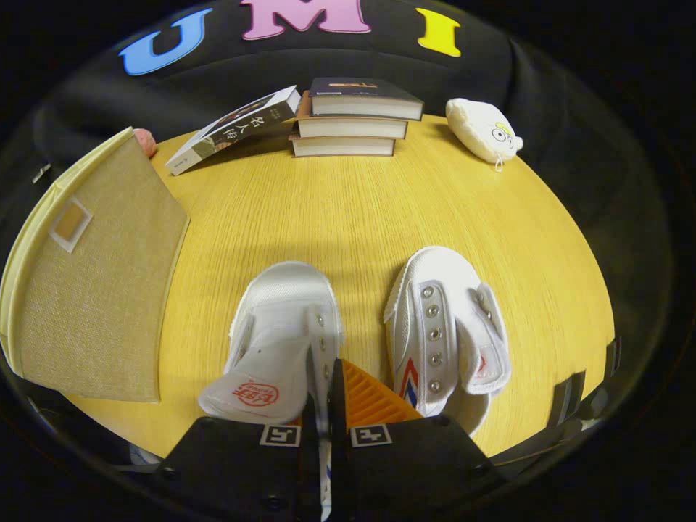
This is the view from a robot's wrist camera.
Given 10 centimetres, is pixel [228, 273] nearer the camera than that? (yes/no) no
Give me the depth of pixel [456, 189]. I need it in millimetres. about 317 millimetres
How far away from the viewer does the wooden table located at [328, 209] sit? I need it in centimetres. about 28.3 centimetres
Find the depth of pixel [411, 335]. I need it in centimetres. about 14.6 centimetres
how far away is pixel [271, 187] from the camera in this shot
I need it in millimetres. about 311 millimetres
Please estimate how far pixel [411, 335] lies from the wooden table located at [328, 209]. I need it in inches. about 7.8 inches
